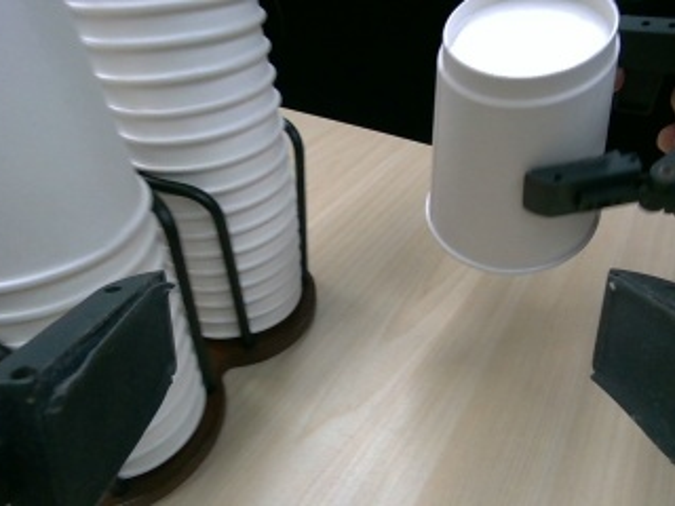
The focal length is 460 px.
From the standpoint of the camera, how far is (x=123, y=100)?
20.2 cm

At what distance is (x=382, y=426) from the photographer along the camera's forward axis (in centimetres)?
25.7

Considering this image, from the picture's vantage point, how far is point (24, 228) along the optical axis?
0.472ft

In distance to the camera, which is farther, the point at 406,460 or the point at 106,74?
the point at 406,460

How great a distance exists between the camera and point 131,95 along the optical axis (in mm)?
200

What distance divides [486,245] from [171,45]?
0.163m

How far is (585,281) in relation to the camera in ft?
1.129

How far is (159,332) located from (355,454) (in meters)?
0.190

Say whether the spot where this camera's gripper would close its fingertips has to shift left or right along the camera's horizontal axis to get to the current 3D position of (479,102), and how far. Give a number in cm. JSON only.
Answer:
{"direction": "right", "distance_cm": 4.1}

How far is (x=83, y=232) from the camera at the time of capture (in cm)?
15.6

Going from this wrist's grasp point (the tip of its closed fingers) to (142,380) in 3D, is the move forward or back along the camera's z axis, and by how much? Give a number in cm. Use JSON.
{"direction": "back", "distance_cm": 3.3}

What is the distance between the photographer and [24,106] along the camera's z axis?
132mm

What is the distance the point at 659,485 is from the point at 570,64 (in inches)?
8.48

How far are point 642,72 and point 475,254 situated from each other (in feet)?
0.377

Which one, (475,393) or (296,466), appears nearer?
(296,466)

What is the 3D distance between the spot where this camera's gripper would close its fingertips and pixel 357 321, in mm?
210

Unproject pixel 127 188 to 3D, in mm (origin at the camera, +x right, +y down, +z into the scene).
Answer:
(-79, -24, 175)

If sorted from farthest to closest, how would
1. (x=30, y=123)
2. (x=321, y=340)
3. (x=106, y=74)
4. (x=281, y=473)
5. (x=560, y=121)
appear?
(x=321, y=340) → (x=281, y=473) → (x=106, y=74) → (x=560, y=121) → (x=30, y=123)

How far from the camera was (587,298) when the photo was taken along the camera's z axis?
33.0 cm

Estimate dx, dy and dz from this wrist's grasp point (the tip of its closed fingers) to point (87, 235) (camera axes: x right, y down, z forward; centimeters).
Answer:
(-9.7, -1.4, 4.4)

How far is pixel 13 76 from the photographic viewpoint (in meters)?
0.129

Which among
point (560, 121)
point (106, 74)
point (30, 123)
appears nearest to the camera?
point (30, 123)

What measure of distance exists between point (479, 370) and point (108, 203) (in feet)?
0.750

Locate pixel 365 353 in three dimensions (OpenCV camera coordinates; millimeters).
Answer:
(19, 65, 297)

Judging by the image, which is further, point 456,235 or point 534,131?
point 456,235

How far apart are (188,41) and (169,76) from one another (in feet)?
0.055

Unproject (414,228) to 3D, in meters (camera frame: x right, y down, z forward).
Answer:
(0.068, -0.021, 0.401)
